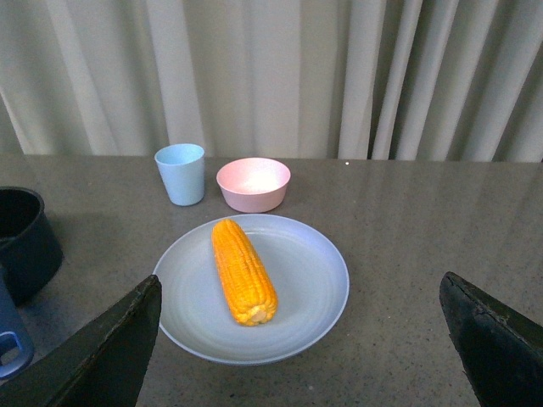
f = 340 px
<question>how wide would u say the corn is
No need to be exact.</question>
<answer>about 5 centimeters</answer>
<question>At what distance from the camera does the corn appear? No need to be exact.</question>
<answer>about 35 centimeters</answer>
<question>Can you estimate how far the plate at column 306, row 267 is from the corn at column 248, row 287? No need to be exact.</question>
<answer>about 11 centimeters</answer>
